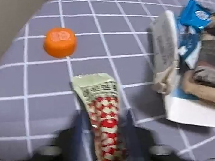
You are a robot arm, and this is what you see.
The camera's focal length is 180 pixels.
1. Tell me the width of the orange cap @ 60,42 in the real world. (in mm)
~31 millimeters
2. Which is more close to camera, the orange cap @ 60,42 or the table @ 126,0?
the orange cap
